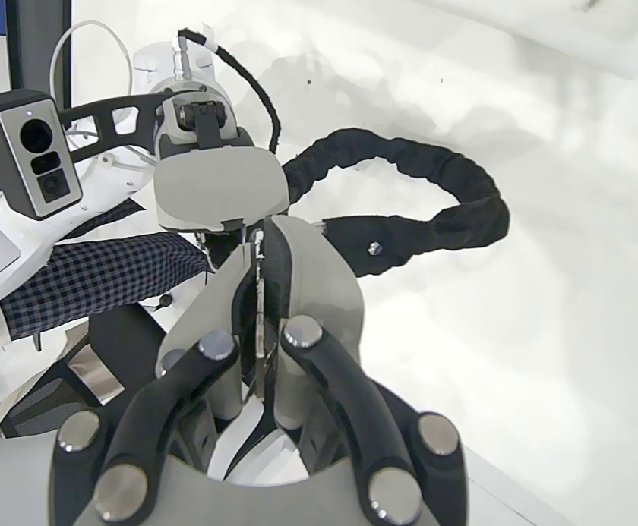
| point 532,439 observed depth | 408 mm. |
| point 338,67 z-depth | 360 mm. |
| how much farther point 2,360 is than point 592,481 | 3588 mm. |
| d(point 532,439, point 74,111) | 517 mm. |
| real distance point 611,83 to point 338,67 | 228 mm. |
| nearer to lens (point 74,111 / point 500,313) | Point 74,111. |
